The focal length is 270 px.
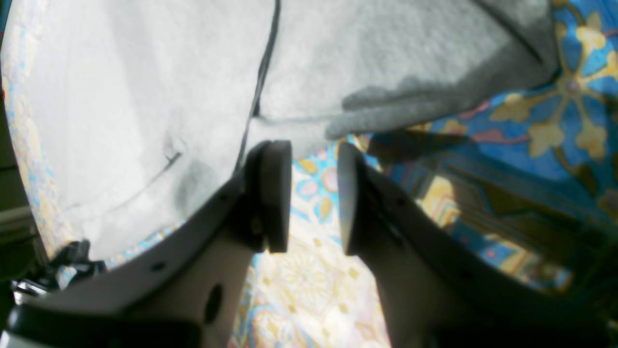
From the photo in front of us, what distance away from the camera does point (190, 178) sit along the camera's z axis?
0.907ft

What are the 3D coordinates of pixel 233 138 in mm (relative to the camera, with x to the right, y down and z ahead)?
(-66, -31, 230)

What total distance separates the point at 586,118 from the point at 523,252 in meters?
0.07

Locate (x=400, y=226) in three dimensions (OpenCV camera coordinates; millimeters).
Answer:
(24, 14, 71)

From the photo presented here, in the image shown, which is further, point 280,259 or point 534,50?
point 280,259

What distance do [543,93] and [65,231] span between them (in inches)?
31.51

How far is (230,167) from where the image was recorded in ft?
0.78

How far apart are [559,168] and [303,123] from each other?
13.9cm

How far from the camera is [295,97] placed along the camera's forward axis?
0.614 ft

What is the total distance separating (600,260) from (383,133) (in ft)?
0.38

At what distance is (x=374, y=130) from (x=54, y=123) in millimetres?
602

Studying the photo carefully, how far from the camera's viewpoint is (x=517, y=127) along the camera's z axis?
0.413ft

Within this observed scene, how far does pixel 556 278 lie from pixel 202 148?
0.886 ft

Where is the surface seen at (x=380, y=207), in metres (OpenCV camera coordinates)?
(0.022, 0.010, 0.082)

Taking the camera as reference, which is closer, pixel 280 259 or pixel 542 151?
pixel 542 151

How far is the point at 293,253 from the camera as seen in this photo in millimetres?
219

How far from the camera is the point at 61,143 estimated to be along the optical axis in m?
0.48

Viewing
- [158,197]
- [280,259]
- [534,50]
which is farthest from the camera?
[158,197]

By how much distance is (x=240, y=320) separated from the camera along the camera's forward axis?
0.913ft

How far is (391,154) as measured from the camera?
0.16 m

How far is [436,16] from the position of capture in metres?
0.13

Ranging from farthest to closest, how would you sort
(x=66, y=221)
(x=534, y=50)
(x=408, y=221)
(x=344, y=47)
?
(x=66, y=221) → (x=344, y=47) → (x=534, y=50) → (x=408, y=221)

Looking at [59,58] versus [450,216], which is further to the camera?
[59,58]
